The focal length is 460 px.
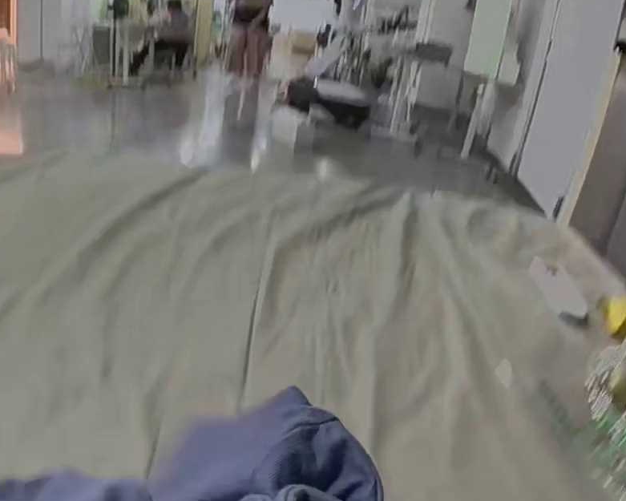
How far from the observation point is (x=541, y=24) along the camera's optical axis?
2952 mm

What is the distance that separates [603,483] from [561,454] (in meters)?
0.050

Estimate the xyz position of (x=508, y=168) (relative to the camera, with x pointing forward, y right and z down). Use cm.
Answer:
(341.5, 154.8, -68.4)

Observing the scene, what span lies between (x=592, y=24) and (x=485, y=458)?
2.795 metres

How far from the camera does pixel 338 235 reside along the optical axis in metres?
0.697

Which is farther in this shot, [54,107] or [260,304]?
[54,107]

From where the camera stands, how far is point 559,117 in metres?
2.568

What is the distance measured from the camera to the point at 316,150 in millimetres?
3234

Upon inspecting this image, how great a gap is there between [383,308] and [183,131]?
3.149m

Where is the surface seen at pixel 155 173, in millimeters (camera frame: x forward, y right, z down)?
(844, -302, -156)

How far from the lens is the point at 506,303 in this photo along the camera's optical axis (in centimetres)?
59.1

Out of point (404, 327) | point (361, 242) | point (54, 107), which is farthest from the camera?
point (54, 107)

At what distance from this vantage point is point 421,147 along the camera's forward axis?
12.924 ft

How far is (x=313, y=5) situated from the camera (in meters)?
5.935

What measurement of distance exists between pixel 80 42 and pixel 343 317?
681.0 cm

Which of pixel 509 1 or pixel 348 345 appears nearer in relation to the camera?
pixel 348 345

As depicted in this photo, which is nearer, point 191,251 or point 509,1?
point 191,251

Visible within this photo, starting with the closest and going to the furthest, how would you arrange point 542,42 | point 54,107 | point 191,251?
point 191,251 → point 542,42 → point 54,107

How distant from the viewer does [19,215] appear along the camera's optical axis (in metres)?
0.621

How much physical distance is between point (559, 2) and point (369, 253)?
3.151 m

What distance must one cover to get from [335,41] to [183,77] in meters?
2.579

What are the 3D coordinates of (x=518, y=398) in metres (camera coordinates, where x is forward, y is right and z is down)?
(0.419, 0.214, 0.144)

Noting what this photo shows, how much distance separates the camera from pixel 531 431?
0.379 m
